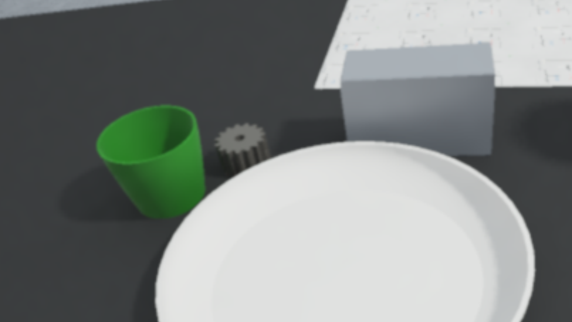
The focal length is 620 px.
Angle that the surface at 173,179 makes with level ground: 81 degrees
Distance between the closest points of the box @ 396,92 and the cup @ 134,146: 86 mm
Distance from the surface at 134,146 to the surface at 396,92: 164 mm
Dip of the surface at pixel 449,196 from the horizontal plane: 29 degrees
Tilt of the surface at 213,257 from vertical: 66 degrees
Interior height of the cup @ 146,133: 41 mm
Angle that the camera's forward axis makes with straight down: 54 degrees
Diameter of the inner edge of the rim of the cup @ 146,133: 55 mm
